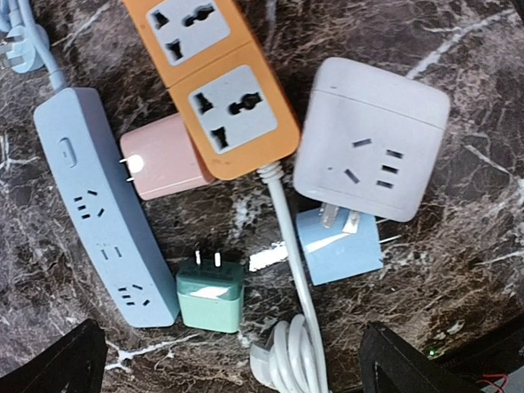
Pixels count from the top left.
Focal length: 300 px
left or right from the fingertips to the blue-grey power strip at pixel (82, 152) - left
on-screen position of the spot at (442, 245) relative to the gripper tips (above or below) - above
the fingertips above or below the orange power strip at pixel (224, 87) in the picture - below
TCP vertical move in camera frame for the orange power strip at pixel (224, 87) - up
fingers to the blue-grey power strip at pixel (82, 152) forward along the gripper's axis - 99 mm
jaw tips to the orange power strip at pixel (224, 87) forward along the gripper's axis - 83 mm
